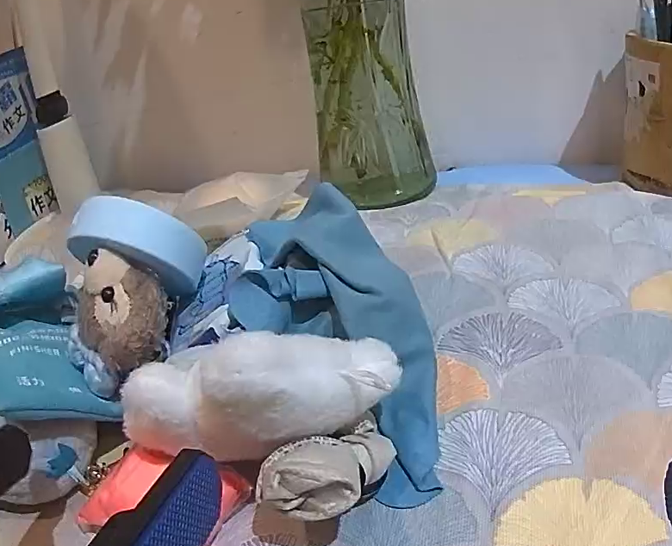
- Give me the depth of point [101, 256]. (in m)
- 0.203 m
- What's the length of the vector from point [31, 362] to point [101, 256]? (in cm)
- 5.6 cm
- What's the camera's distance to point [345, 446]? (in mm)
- 152 mm
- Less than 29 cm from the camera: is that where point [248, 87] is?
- No
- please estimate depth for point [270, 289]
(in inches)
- 8.0 in
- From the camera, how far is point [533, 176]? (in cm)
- 39.8 cm
